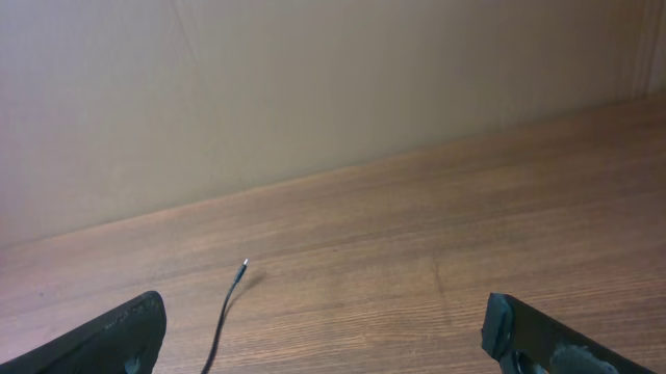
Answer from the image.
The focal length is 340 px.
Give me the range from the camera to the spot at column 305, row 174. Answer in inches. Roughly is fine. about 25 in
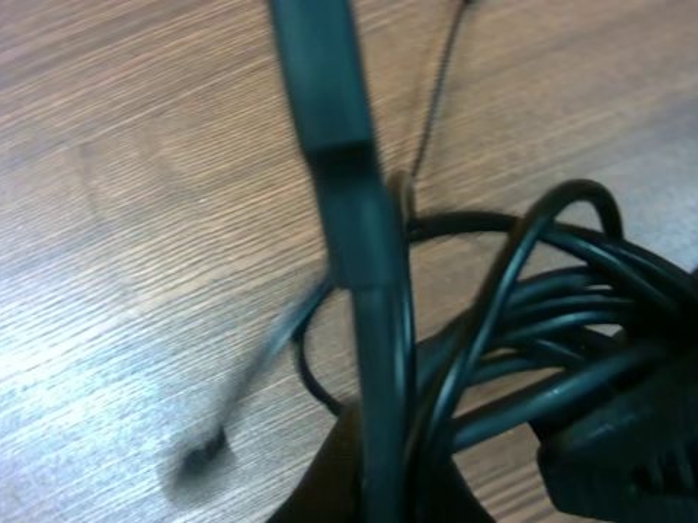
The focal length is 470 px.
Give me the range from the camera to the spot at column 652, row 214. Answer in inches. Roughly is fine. about 9 in
